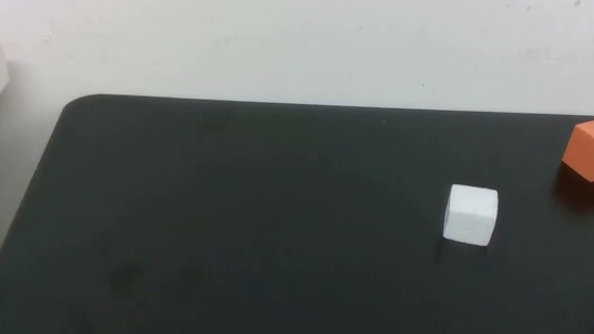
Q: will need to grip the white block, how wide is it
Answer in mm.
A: 35mm
